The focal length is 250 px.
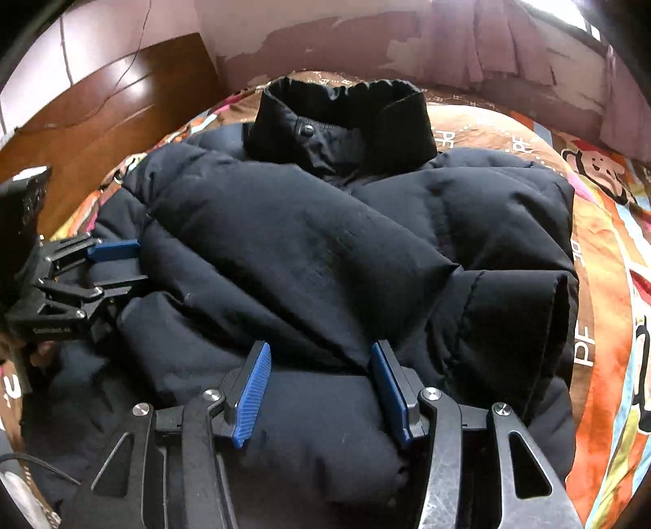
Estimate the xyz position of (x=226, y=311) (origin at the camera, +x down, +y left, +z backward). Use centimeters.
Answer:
(1.5, 5.0, -12.5)

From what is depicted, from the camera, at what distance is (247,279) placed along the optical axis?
12.9cm

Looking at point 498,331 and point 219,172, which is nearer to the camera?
point 498,331

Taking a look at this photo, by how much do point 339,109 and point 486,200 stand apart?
231 mm

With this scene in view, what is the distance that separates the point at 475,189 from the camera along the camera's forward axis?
0.428 ft

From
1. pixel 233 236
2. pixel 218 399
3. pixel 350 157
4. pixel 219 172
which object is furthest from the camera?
pixel 350 157

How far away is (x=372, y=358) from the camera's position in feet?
0.360

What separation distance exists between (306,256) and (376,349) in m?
0.059

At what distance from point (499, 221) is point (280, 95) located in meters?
0.274

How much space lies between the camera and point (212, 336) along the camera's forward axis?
125 millimetres

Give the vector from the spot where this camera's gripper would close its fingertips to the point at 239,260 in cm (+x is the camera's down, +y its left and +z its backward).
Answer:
(-4.9, 4.6, -0.2)

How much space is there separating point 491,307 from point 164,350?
0.553 feet

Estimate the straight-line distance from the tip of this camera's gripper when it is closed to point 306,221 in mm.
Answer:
71

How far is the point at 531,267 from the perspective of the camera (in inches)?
3.75

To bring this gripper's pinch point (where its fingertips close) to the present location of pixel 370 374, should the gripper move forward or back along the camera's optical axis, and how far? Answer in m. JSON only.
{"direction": "back", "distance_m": 0.020}

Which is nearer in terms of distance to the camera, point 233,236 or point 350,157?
point 233,236

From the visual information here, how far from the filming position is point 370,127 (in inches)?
9.23

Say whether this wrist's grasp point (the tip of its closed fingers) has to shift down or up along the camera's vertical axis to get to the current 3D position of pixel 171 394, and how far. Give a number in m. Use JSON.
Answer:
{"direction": "down", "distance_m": 0.019}

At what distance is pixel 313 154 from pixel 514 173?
20.8 cm

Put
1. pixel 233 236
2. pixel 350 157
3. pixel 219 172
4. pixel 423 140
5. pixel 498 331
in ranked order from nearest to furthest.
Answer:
pixel 498 331 → pixel 233 236 → pixel 219 172 → pixel 423 140 → pixel 350 157

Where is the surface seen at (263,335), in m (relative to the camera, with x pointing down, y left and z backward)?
(0.026, 0.029, -0.122)

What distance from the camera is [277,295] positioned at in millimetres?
122

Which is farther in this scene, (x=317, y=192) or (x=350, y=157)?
(x=350, y=157)

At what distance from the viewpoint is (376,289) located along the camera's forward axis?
0.119m

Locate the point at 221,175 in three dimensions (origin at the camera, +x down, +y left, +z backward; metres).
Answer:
(-0.082, 0.076, -0.166)

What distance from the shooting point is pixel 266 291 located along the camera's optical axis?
0.124m

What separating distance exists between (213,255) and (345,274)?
7.9cm
